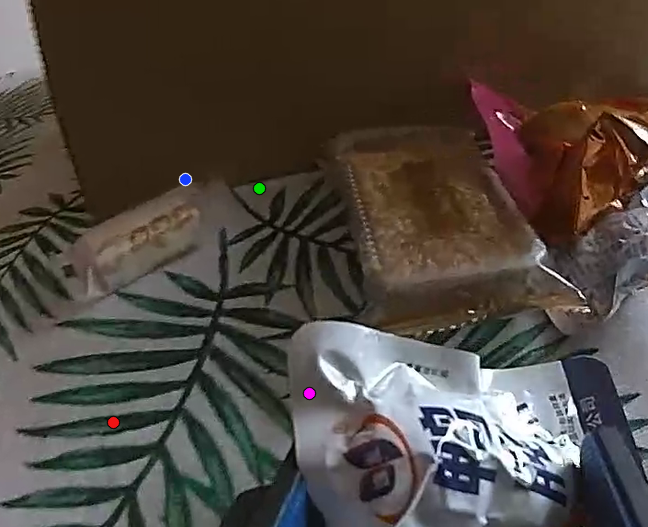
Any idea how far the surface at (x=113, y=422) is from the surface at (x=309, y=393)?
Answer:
2.7in
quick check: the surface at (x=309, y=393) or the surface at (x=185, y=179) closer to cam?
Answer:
The surface at (x=309, y=393)
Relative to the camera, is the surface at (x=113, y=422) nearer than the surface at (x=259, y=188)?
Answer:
Yep
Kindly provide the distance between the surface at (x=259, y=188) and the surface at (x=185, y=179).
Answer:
1.1in
